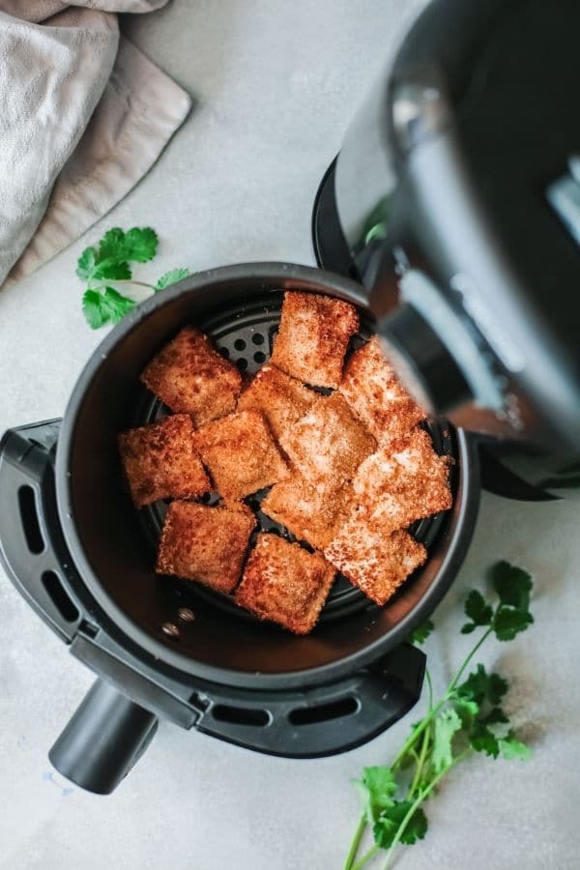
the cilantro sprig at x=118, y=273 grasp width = 61 mm
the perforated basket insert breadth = 176 mm
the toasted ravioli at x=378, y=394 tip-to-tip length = 51 mm
